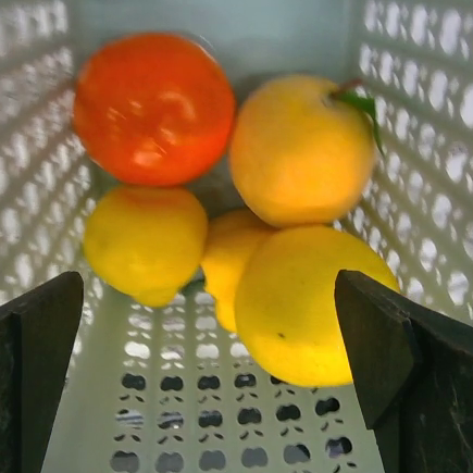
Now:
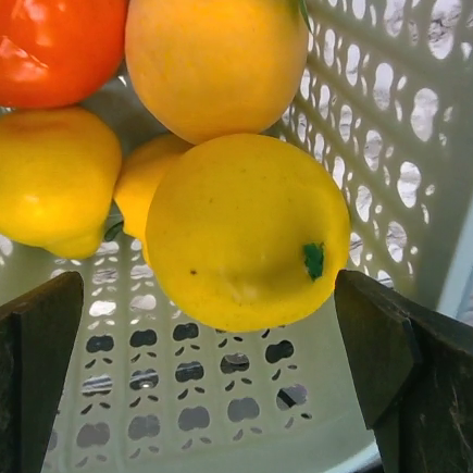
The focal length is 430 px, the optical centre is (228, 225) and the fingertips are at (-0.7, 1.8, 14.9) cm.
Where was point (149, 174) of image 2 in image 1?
[233, 247]
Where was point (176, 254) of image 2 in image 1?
[267, 321]
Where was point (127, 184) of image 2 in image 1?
[214, 253]
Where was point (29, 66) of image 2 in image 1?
[155, 154]
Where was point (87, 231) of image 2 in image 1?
[174, 286]
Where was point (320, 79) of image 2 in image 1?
[381, 187]
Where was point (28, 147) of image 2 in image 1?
[145, 216]
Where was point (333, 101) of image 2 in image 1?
[392, 208]
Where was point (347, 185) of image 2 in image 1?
[399, 274]
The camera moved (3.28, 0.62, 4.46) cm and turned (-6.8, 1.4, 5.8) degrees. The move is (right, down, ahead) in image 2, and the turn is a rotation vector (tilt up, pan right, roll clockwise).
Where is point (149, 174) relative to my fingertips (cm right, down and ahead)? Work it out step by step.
Same point in image 1: (233, 247)
Lens distortion: small
With the camera's turn undone = (233, 247) rotated by (6.8, -1.4, -5.8) degrees = (222, 196)
Disparity in x = 222 - 149 = 73 px
Pixels from centre = 222 - 228 = -6 px
Depth = (focal length · move right - pixels from centre · move ahead) / disparity = (430 · 3.28 - (-6) · 4.46) / 73 = (1410.4 - (-26.76)) / 73 = 1437.16 / 73 = 19.7 cm
Right of the camera = (x - centre x) · depth / focal length = (149 - 228) · 19.7 / 430 = -3.6 cm
Down from the camera = (y - centre y) · depth / focal length = (174 - 225) · 19.7 / 430 = -2.3 cm
Offset = (right, down, depth) - fingertips = (-3.6, -2.3, 19.7) - (-0.7, 1.8, 14.9) = (-2.9, -4.1, 4.8) cm
Between the fingers? no
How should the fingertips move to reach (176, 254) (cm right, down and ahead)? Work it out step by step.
Same point in image 1: (267, 321)
Lens distortion: small
With the camera's turn undone = (267, 321) rotated by (6.8, -1.4, -5.8) degrees = (263, 265)
Disparity in x = 263 - 176 = 87 px
Pixels from centre = 263 - 228 = 35 px
Depth = (focal length · move right - pixels from centre · move ahead) / disparity = (430 · 3.28 - 35 · 4.46) / 87 = (1410.4 - 156.1) / 87 = 1254.3 / 87 = 14.4 cm
Right of the camera = (x - centre x) · depth / focal length = (176 - 228) · 14.4 / 430 = -1.7 cm
Down from the camera = (y - centre y) · depth / focal length = (254 - 225) · 14.4 / 430 = 1.0 cm
Offset = (right, down, depth) - fingertips = (-1.7, 1.0, 14.4) - (-0.7, 1.8, 14.9) = (-1.0, -0.8, -0.5) cm
Between the fingers? yes
